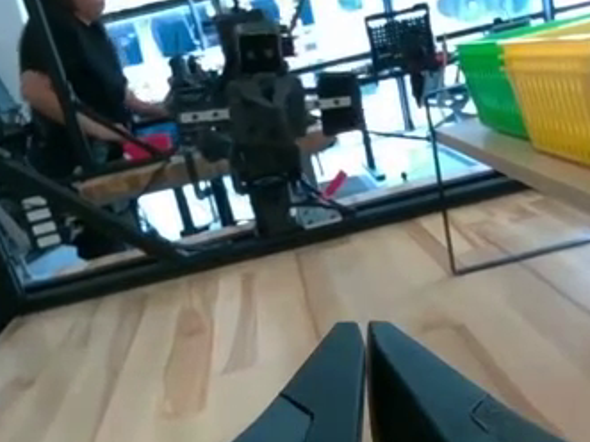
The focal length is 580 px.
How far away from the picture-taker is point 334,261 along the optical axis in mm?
693

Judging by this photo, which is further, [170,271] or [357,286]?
[170,271]

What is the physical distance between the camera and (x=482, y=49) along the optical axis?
0.417 metres

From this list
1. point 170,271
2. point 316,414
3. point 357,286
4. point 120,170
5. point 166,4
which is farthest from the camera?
point 166,4

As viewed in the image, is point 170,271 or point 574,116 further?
point 170,271

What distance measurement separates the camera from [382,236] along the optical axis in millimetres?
736

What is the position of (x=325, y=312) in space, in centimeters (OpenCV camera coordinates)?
(3.0, 9.0, 56.3)

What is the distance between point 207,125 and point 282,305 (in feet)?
0.647

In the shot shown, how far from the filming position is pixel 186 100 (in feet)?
1.875

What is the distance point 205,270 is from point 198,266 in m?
0.010

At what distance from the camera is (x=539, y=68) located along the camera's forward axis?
0.331 metres

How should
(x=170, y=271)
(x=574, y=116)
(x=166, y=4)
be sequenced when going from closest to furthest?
1. (x=574, y=116)
2. (x=170, y=271)
3. (x=166, y=4)

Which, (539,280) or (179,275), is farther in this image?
(179,275)

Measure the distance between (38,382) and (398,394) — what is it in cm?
57.1

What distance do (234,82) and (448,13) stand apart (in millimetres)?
4084

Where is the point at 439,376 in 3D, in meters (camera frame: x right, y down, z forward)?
(0.020, 0.022, 0.079)

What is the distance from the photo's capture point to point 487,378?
399 millimetres

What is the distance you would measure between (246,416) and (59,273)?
1.707 feet

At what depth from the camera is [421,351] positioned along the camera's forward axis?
89mm

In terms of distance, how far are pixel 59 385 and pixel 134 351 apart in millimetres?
75

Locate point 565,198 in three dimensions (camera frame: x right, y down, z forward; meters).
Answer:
(0.149, -0.012, 0.311)

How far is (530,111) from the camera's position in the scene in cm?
36.9

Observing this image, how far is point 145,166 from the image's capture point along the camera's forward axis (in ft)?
6.250
